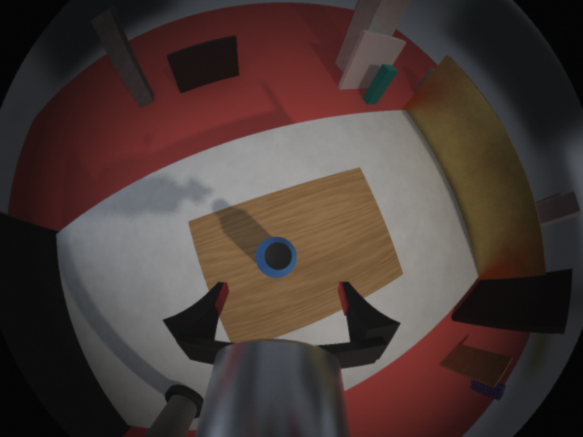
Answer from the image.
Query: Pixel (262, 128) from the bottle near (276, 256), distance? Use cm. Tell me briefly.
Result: Measured point to point, pixel (262, 128) and the bottle near (276, 256) are 130.6cm apart.
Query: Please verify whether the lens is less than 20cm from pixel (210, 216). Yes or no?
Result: No
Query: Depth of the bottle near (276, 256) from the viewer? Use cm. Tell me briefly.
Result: The bottle near (276, 256) appears at a camera distance of 20.4cm.
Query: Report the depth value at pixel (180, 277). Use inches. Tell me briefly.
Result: The camera sees pixel (180, 277) at a depth of 12.0in.
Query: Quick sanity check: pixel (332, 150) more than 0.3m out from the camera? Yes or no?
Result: Yes
